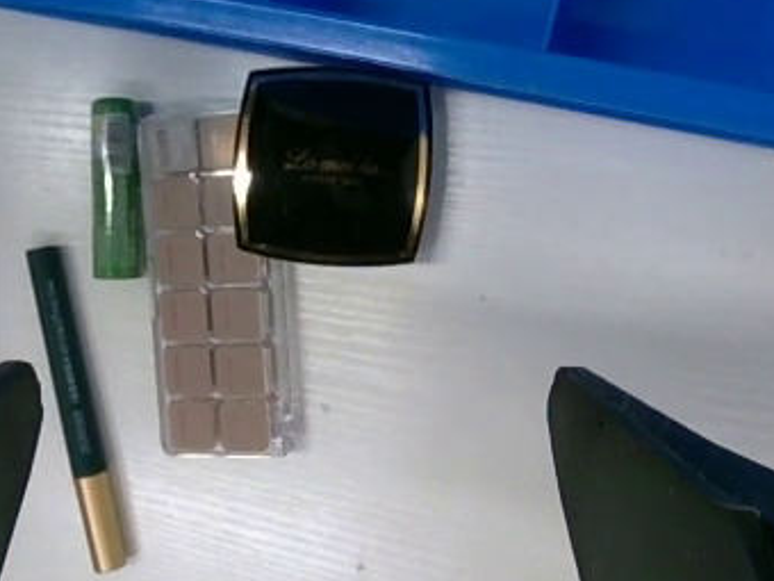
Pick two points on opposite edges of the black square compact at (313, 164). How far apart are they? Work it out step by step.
True size: about 6.6 cm
Opposite edges: (234, 159), (429, 173)
Apparent size = sqrt((429 - 234)^2 + (173 - 159)^2) = 196 px
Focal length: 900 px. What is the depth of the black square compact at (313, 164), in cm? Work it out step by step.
Depth = focal length * true size / apparent size = 900 * 6.6 / 196 = 30.3 cm
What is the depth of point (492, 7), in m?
0.303
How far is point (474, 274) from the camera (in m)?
0.316
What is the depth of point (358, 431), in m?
0.332
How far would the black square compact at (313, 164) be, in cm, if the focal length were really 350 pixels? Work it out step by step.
Depth = focal length * true size / apparent size = 350 * 6.6 / 196 = 11.8 cm
